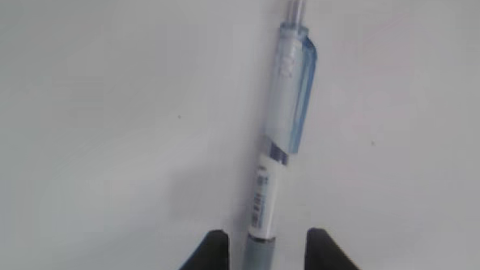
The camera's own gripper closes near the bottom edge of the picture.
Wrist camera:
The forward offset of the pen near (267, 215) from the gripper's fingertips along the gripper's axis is 3.6cm.
